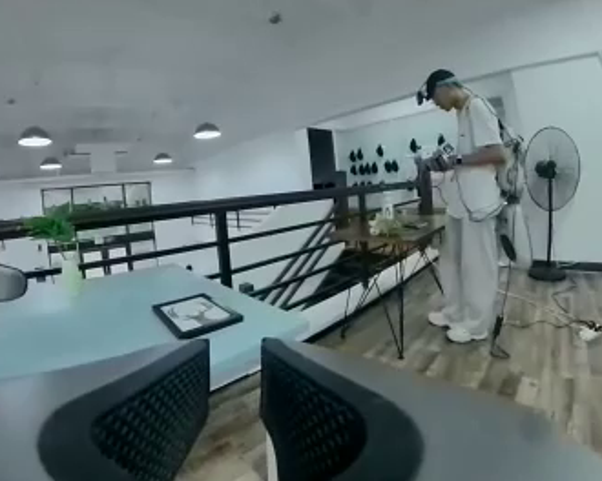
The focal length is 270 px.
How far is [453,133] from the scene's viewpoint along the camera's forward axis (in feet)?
15.530

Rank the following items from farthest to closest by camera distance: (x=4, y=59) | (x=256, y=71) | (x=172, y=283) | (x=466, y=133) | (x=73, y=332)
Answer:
(x=256, y=71)
(x=4, y=59)
(x=466, y=133)
(x=172, y=283)
(x=73, y=332)

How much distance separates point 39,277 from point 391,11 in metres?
4.585

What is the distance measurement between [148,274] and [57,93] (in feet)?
15.295

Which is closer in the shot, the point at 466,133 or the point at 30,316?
the point at 30,316

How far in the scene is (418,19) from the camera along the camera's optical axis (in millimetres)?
2879

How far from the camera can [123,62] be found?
309.8cm

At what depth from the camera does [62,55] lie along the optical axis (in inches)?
92.66

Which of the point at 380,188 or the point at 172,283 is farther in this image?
the point at 380,188

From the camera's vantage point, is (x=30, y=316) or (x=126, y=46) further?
(x=126, y=46)

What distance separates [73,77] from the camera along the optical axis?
2.868m

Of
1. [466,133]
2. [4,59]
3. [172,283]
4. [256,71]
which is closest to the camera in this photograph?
[172,283]

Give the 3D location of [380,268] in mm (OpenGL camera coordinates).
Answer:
(839, -301, -2971)

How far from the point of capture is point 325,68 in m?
3.884

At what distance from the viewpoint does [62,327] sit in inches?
19.49

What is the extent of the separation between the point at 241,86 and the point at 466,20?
3.941m

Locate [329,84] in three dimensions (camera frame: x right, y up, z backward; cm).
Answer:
(52.4, 239.9, -395.8)

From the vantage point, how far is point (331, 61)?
3789 mm

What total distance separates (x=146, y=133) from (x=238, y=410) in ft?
20.534

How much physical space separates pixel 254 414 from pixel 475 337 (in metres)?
1.418

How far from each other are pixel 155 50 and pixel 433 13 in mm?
3873

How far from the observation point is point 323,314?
83.12 inches

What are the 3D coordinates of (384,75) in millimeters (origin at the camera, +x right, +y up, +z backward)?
(1233, 2216, -3450)
